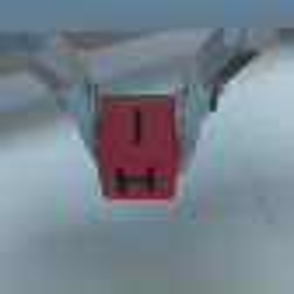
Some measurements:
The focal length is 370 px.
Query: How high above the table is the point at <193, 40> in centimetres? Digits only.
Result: 2.3
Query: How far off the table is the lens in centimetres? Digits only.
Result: 28.2
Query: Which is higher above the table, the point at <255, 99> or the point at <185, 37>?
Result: point at <185, 37>
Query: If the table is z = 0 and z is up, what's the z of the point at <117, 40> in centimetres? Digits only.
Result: 7.4
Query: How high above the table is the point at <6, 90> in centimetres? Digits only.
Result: 3.3
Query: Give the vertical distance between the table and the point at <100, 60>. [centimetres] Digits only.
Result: 3.5
